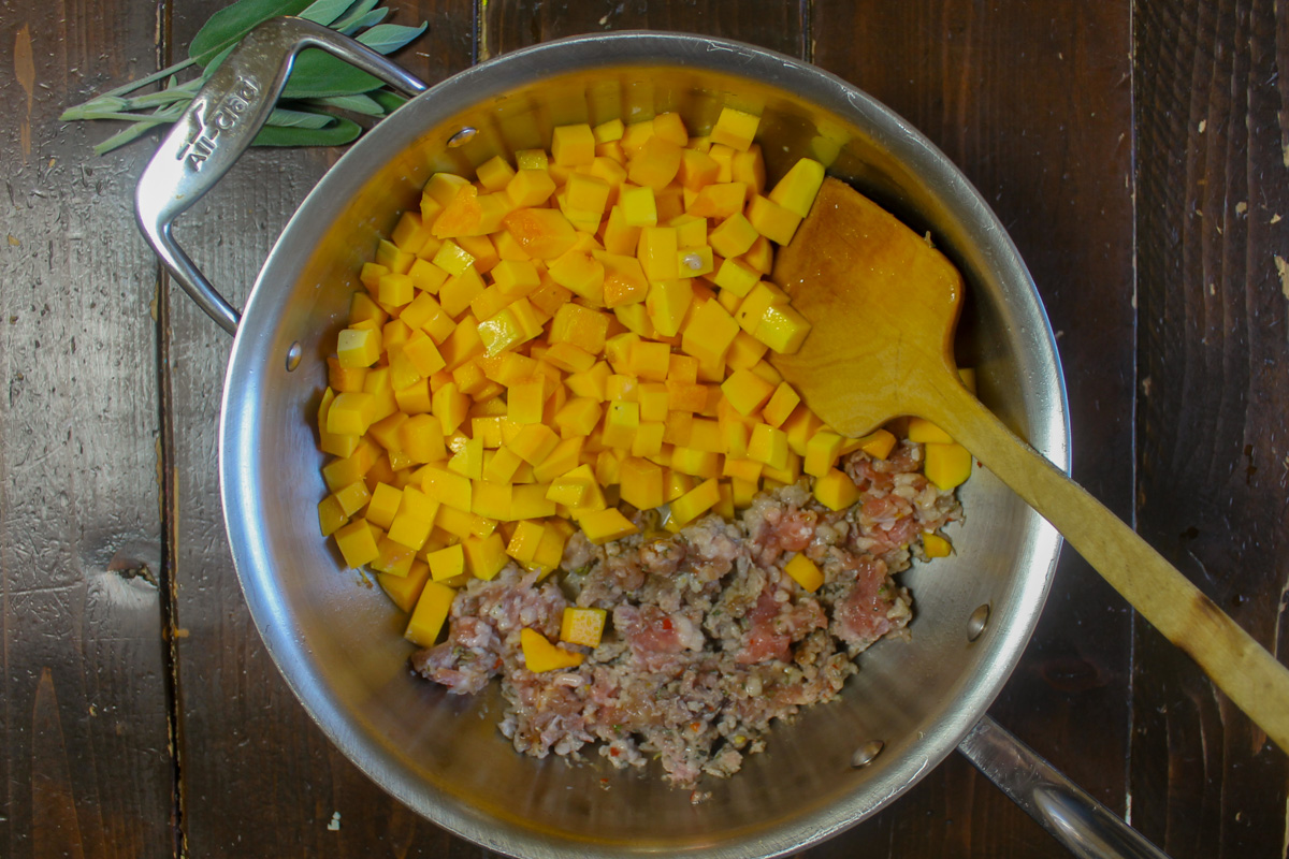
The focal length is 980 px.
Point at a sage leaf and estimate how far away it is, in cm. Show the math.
Position in the image: (342, 72)
Opposite edges: (283, 97), (428, 25)
Size in pixels = sqrt((428 - 283)^2 + (97 - 25)^2) = 162 px
Actual size: about 6.8 cm
Distance from the camera = focal length * actual size / size in pixels = 980 * 6.8 / 162 = 41.1 cm
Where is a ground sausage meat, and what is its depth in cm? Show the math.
Position in the image: (697, 624)
Opposite edges: (450, 689), (960, 515)
Size in pixels = sqrt((960 - 450)^2 + (689 - 515)^2) = 539 px
Actual size: about 22.3 cm
Distance from the camera = focal length * actual size / size in pixels = 980 * 22.3 / 539 = 40.5 cm
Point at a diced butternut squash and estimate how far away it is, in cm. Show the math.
Position in the image: (575, 365)
Opposite edges: (322, 504), (823, 174)
Size in pixels = sqrt((823 - 322)^2 + (504 - 174)^2) = 600 px
Actual size: about 23.9 cm
Distance from the camera = focal length * actual size / size in pixels = 980 * 23.9 / 600 = 39.0 cm
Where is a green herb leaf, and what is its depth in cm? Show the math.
Position in the image: (310, 135)
Opposite edges: (256, 137), (361, 130)
Size in pixels = sqrt((361 - 256)^2 + (137 - 130)^2) = 105 px
Actual size: about 4.5 cm
Distance from the camera = focal length * actual size / size in pixels = 980 * 4.5 / 105 = 42.0 cm
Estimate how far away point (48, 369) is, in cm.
42.7
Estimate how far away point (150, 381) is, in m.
0.427
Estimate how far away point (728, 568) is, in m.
0.405
